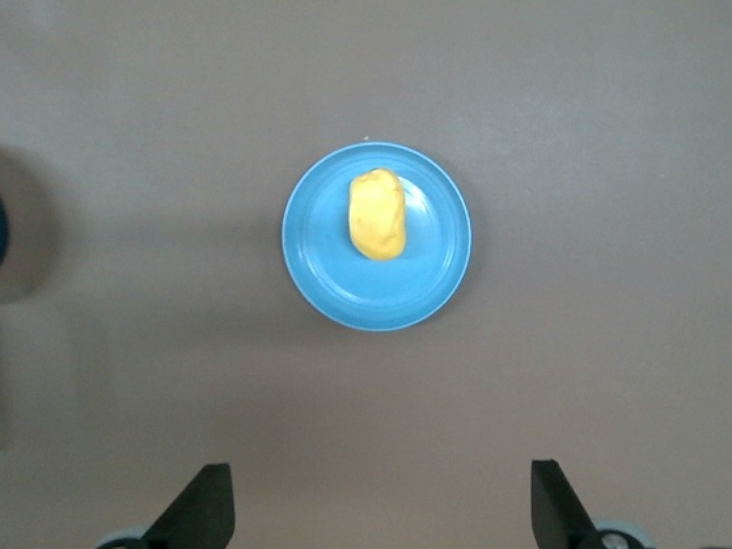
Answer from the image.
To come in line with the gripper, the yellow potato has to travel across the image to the right.
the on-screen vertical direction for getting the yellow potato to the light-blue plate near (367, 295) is down
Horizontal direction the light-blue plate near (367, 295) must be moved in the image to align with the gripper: right.
